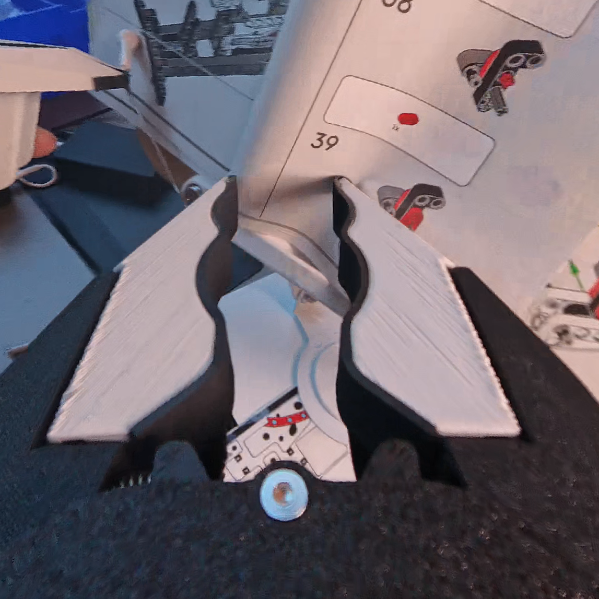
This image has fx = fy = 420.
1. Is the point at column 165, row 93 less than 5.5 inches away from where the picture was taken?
No
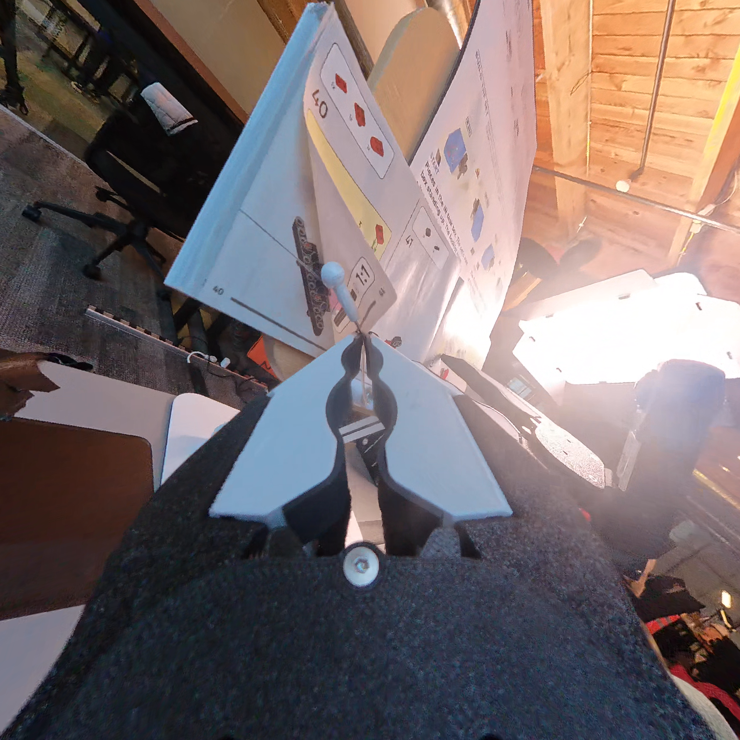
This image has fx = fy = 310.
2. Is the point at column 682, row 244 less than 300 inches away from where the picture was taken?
Yes
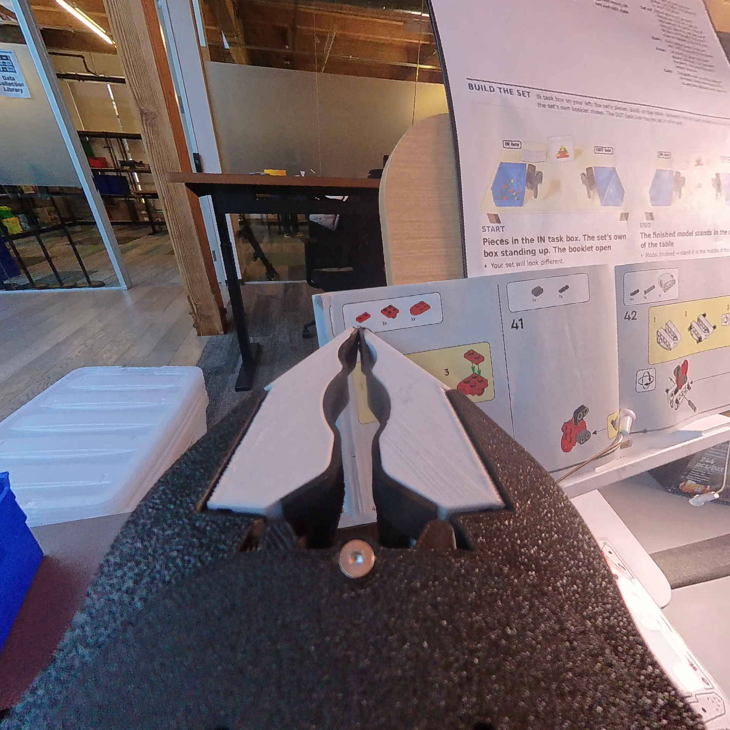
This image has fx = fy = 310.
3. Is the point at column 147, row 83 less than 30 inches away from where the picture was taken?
No
